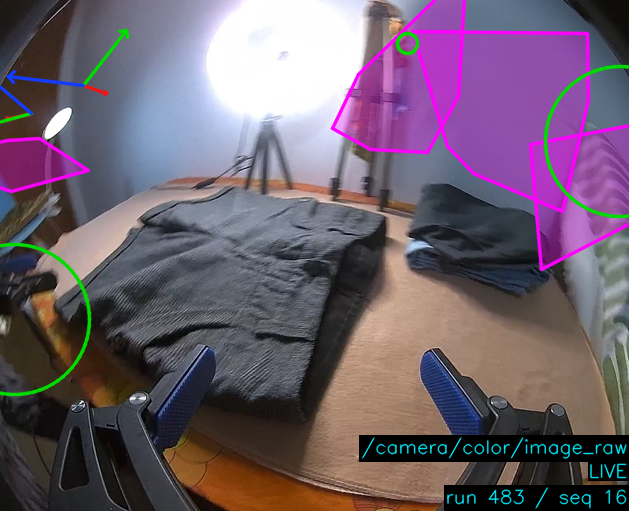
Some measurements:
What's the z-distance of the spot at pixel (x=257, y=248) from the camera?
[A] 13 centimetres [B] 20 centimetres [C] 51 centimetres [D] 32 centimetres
D
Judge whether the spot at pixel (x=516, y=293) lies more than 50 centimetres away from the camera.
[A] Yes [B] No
B
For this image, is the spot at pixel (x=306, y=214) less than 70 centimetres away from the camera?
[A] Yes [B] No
A
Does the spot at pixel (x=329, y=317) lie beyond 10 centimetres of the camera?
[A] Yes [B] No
A
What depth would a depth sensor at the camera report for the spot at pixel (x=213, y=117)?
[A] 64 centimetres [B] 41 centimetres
A
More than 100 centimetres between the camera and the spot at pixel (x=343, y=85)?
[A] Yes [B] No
B
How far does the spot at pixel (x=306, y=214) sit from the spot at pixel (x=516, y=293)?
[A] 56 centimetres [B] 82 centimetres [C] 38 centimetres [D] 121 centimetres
C
